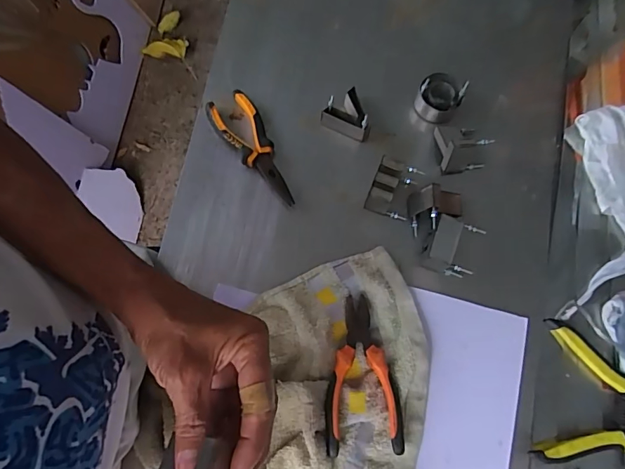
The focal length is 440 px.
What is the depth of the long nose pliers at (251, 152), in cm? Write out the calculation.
Opposite edges: (208, 102), (294, 204)
Real size across the line of sight ≈ 15.8 cm
Size in the image = √((294 - 208)² + (204 - 102)²) = 133 px
Depth = focal length · real size / size in the image = 440 · 15.8 / 133 = 52.3 cm
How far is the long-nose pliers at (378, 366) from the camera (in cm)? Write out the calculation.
Opposite edges: (349, 295), (400, 455)
Real size across the line of sight ≈ 16.9 cm
Size in the image = √((400 - 349)² + (455 - 295)²) = 168 px
Depth = focal length · real size / size in the image = 440 · 16.9 / 168 = 44.3 cm
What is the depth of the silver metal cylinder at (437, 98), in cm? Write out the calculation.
Opposite edges: (448, 74), (429, 123)
Real size across the line of sight ≈ 6.4 cm
Size in the image = √((448 - 429)² + (123 - 74)²) = 53 px
Depth = focal length · real size / size in the image = 440 · 6.4 / 53 = 53.1 cm
